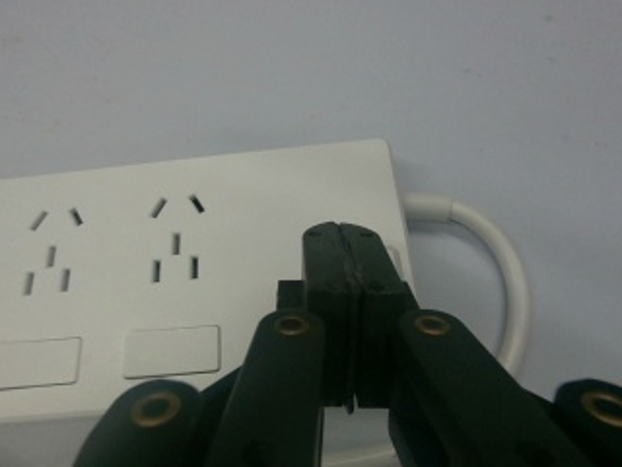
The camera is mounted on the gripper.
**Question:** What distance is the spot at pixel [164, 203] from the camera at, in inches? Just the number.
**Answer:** 5.9

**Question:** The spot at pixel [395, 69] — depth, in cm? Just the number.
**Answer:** 20.0

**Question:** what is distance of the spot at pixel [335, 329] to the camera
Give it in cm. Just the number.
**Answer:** 7.8

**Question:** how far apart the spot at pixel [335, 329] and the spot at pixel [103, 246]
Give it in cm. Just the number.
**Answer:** 10.1

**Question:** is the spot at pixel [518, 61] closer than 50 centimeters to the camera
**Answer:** Yes

